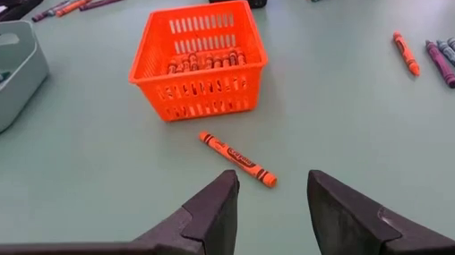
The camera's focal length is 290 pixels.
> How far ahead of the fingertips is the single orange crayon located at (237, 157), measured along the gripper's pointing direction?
5.9 inches
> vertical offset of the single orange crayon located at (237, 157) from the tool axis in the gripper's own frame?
2.3 inches down
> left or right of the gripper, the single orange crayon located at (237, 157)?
left
